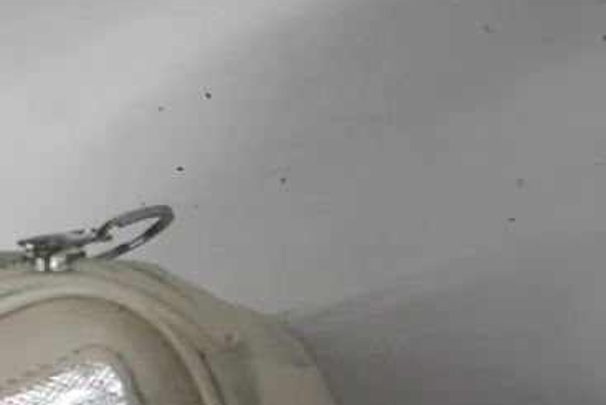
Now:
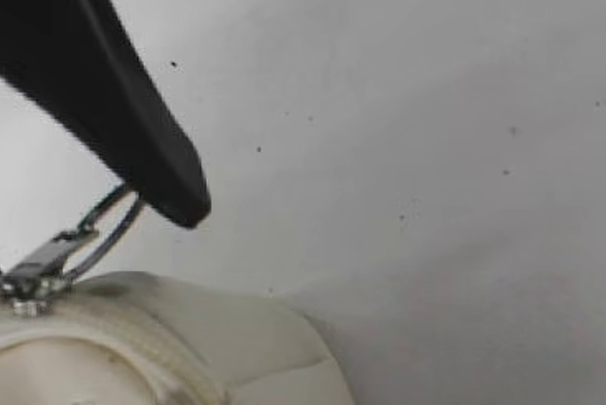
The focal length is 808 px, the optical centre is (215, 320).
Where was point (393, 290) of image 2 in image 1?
[384, 302]
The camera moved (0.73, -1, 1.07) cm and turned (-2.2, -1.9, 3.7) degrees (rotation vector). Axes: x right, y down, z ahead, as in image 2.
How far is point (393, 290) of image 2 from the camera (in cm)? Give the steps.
In image 1: (384, 302)
Lens distortion: small
Without the rotation = (384, 302) rotated by (2.2, 1.9, -3.7) degrees = (410, 259)
Disparity in y = 259 - 290 = -31 px
Pixels from centre = 259 - 320 = -61 px
Depth = (focal length × move down - pixels from centre × move ahead) / disparity = (808 × (-1) - (-61) × 1.07) / (-31) = (-808 - (-65.27)) / (-31) = -742.73 / (-31) = 24.0 cm
